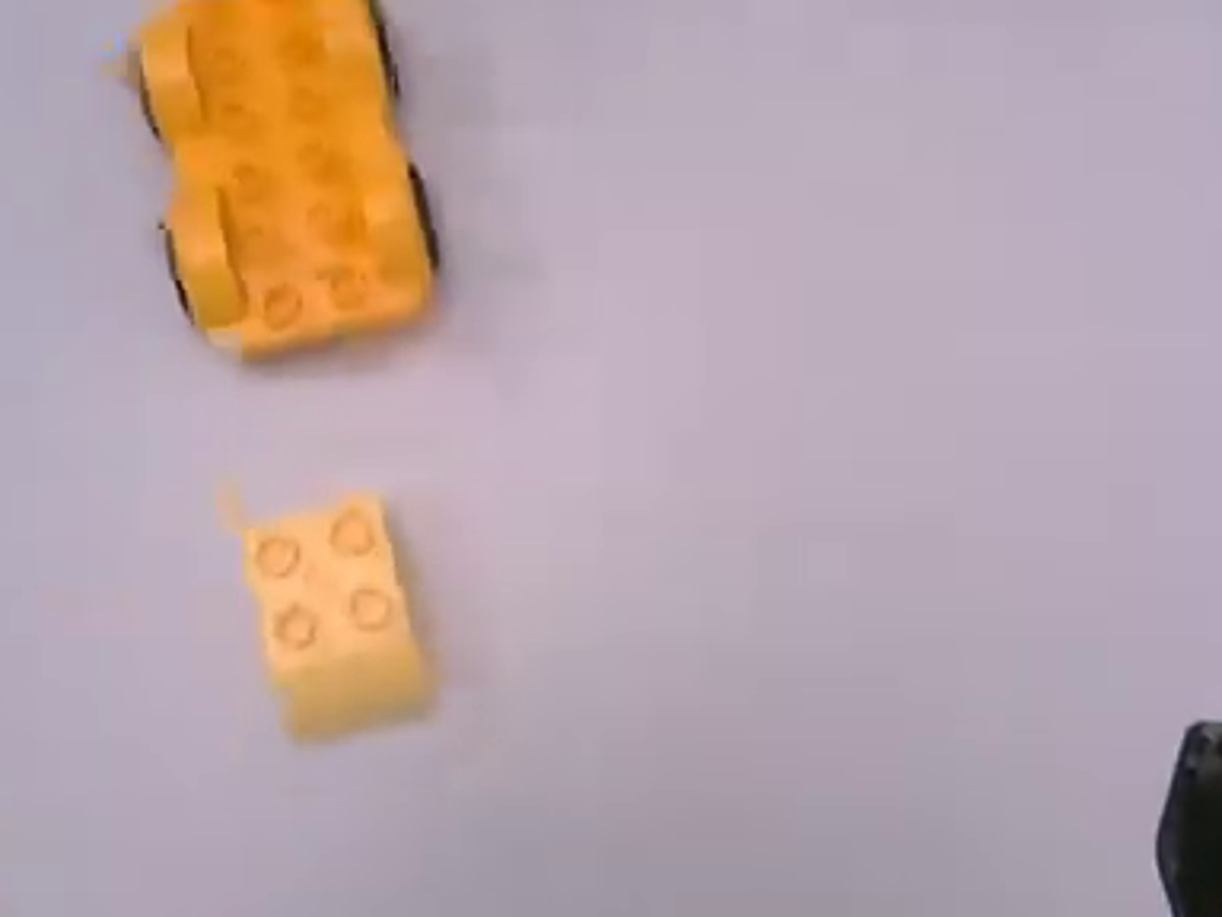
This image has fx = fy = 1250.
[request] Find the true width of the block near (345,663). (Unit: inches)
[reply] Approximately 1.2 inches
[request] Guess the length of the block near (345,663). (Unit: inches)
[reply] Approximately 2.0 inches
